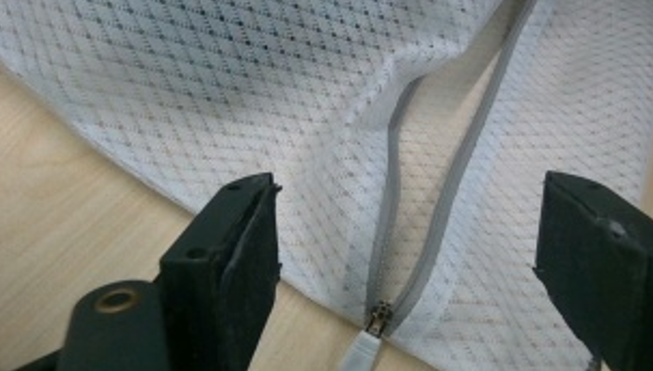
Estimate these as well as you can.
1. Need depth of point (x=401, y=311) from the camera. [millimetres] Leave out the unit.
162
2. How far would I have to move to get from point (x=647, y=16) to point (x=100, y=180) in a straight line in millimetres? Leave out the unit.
281
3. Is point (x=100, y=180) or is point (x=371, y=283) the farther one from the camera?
point (x=100, y=180)
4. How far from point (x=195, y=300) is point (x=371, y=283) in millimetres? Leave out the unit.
102
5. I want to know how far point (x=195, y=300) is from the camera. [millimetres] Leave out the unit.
71
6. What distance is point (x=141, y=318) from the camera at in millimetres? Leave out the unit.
66
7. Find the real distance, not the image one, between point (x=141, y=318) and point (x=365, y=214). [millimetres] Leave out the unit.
111
